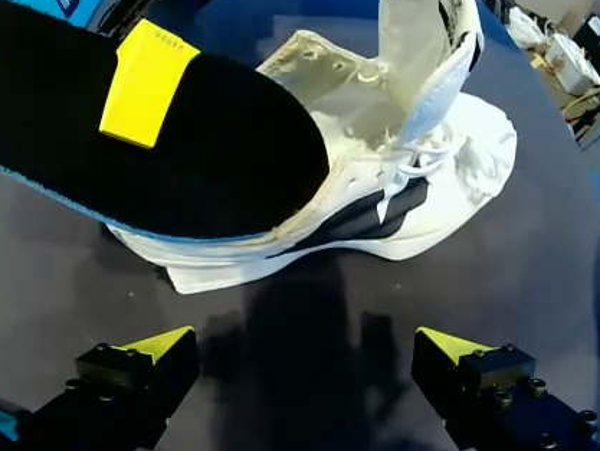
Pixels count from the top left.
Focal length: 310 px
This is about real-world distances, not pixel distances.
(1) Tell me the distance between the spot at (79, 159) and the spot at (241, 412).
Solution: 18 centimeters
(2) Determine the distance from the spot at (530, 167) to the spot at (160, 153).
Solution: 32 centimeters
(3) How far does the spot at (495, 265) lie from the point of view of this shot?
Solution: 21 centimeters
